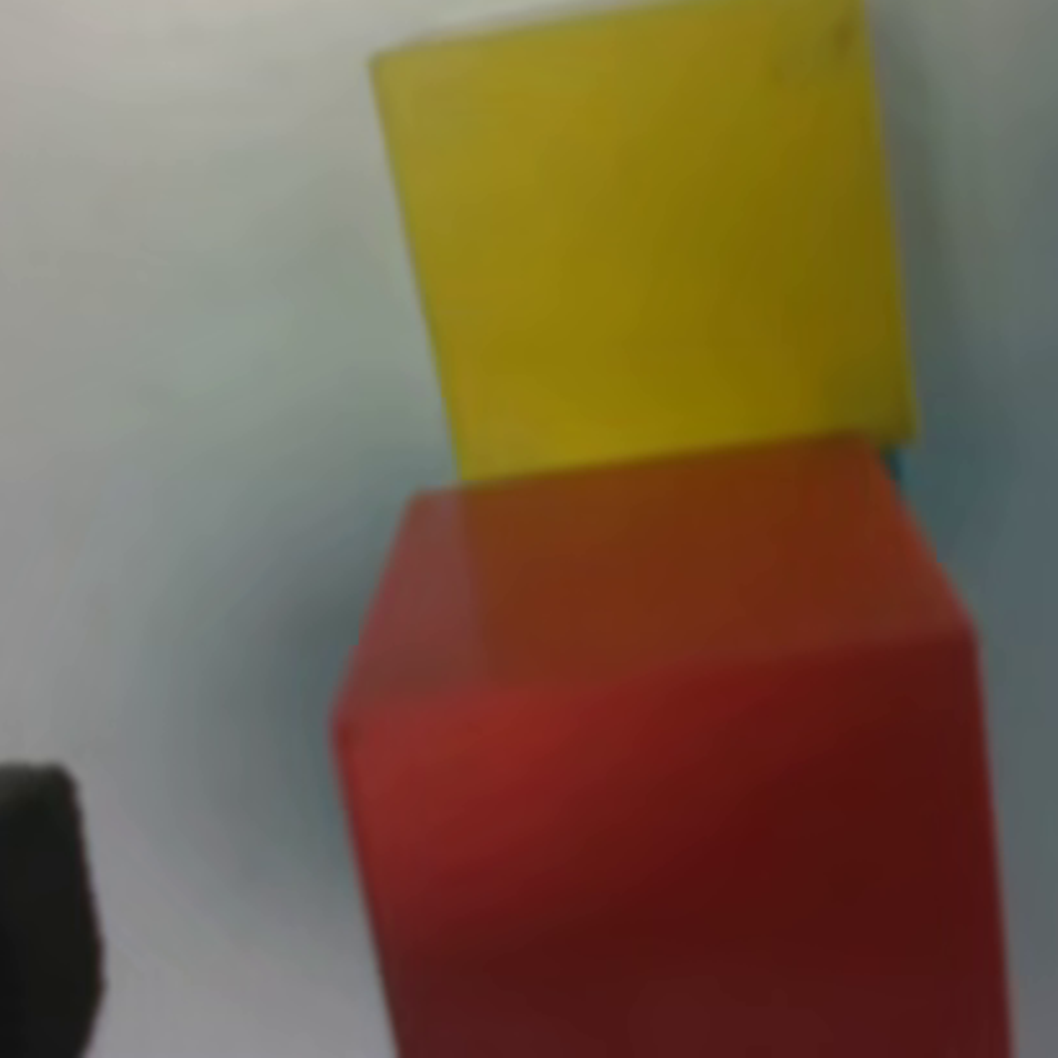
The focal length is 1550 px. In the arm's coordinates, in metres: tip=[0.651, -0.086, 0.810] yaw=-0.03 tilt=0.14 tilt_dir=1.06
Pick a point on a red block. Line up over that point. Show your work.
Red block: pixel (672, 749)
Spot straight below the gripper: (661, 847)
Gap right in the image ≈ 0.000 m
Gap up in the image ≈ 0.016 m
Image right, in the arm's axes = (cos(yaw), sin(yaw)) = (cos(-0.03), sin(-0.03)) = (1.000, -0.030)
Image up, in the arm's axes = (-sin(yaw), cos(yaw)) = (0.030, 1.000)
Move = gap right · image right + gap up · image up = 0.000 · (1.000, -0.030) + 0.016 · (0.030, 1.000) = (0.000, 0.016) m
New position = tip + move = (0.651, -0.086) + (0.000, 0.016) = (0.651, -0.070) m
Length of the move = √(0.000² + 0.016²) = 0.016 m
Lined up already (within 0.02 m)? 0.016 < 0.02, so yes
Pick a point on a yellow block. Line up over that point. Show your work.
Yellow block: pixel (646, 220)
Spot straight below the gripper: (661, 847)
Gap right in the image ≈ 0.002 m
Gap up in the image ≈ 0.045 m
Image right, in the arm's axes = (cos(yaw), sin(yaw)) = (cos(-0.03), sin(-0.03)) = (1.000, -0.030)
Image up, in the arm's axes = (-sin(yaw), cos(yaw)) = (0.030, 1.000)
Move = gap right · image right + gap up · image up = 0.002 · (1.000, -0.030) + 0.045 · (0.030, 1.000) = (0.003, 0.045) m
New position = tip + move = (0.651, -0.086) + (0.003, 0.045) = (0.654, -0.041) m
Length of the move = √(0.003² + 0.045²) = 0.045 m
Lined up already (within 0.02 m)? 0.045 ≥ 0.02, so no
